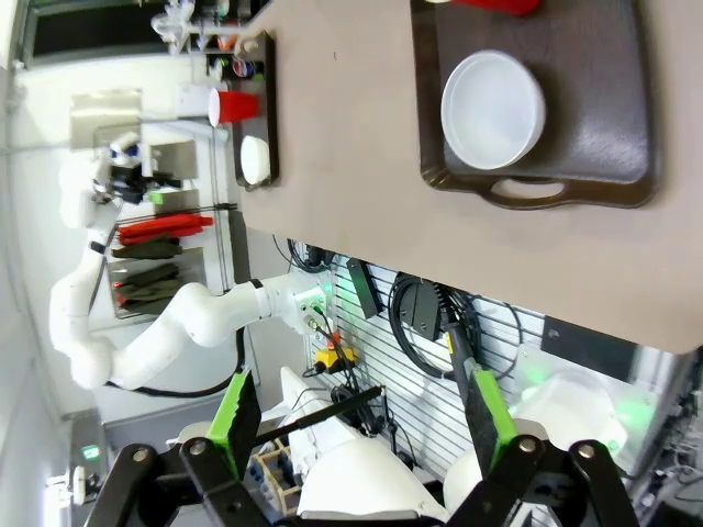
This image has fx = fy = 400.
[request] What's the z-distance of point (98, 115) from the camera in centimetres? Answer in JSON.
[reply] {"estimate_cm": 305.9}
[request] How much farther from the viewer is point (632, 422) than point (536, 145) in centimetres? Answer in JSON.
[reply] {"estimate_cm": 6.3}
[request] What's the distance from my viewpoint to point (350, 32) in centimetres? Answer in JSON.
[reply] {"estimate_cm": 56.9}
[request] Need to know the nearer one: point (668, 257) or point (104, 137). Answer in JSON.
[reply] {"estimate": "point (668, 257)"}
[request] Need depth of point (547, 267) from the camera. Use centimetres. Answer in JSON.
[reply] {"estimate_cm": 37.9}
